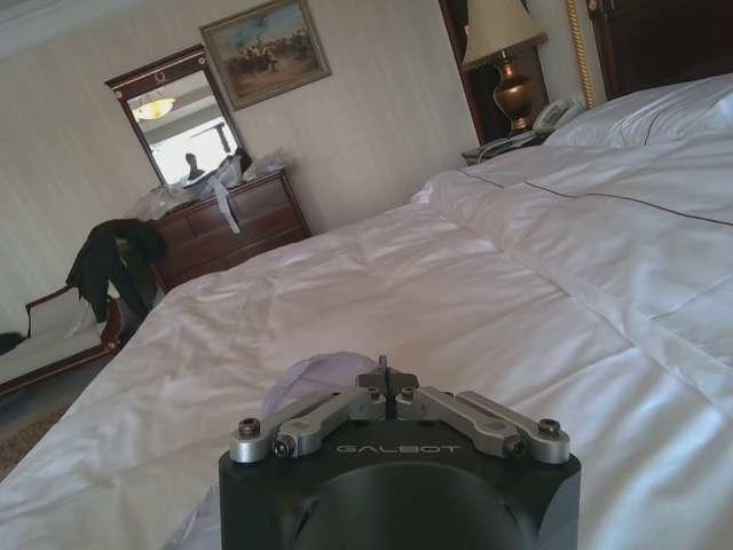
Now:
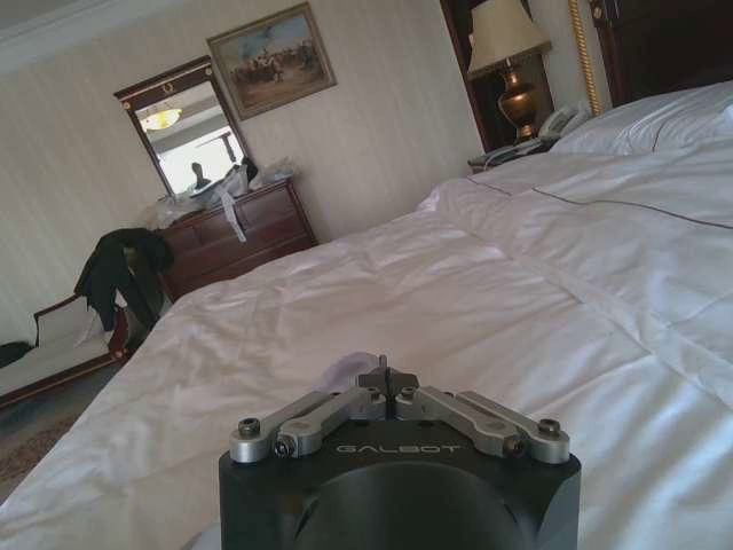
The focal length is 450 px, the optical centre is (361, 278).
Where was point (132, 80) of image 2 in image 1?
[124, 69]
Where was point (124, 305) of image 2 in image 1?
[116, 296]
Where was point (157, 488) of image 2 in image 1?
[145, 479]
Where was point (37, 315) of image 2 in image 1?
[28, 306]
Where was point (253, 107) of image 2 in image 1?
[247, 97]
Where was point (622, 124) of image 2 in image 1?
[615, 117]
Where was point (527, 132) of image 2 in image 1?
[521, 124]
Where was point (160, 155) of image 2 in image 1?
[153, 145]
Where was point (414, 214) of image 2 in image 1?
[407, 207]
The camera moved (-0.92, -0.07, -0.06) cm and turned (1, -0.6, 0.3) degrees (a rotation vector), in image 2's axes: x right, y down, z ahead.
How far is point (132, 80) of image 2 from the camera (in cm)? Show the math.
Same point in image 1: (124, 69)
Lens distortion: small
Without the rotation = (124, 69) rotated by (-1, 0.6, -0.3) degrees = (131, 81)
Disparity in x = 131 - 132 = -1 px, too small to triangulate
Estimated depth: about 334.7 cm
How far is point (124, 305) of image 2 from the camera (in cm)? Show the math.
Same point in image 1: (116, 296)
Lens distortion: small
Without the rotation = (116, 296) rotated by (-1, 0.6, -0.3) degrees = (122, 305)
Disparity in x = 122 - 124 = -2 px, too small to triangulate
Estimated depth: about 300.5 cm
